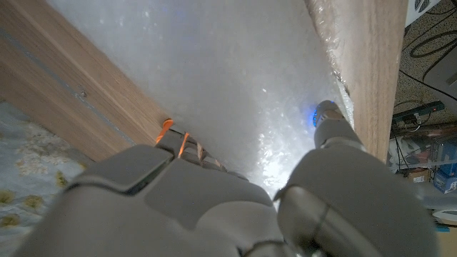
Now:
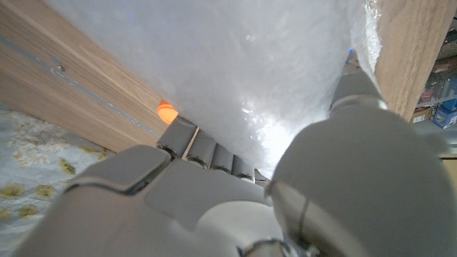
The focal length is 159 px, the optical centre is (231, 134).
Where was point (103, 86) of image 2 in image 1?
[115, 113]
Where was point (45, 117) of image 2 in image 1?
[56, 131]
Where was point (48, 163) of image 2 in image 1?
[45, 174]
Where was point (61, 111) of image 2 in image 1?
[73, 128]
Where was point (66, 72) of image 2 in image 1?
[87, 98]
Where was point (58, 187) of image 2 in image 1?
[47, 199]
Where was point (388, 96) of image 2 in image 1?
hidden
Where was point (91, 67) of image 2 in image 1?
[108, 97]
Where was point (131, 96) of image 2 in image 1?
[137, 124]
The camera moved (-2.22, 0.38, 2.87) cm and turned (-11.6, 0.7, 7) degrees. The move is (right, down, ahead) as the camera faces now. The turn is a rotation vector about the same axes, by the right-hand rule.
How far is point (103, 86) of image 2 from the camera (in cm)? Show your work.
Same point in image 1: (115, 113)
Lens distortion: small
Corrected for the turn = (115, 113) rotated by (11.6, -0.7, -7) degrees = (103, 94)
Disparity in y = 94 - 86 = 8 px, too small to triangulate
Depth: about 27.2 cm
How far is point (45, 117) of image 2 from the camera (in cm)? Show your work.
Same point in image 1: (56, 131)
Lens distortion: small
Corrected for the turn = (56, 131) rotated by (11.6, -0.7, -7) degrees = (49, 120)
Disparity in x = 49 - 45 = 4 px, too small to triangulate
Depth: about 39.7 cm
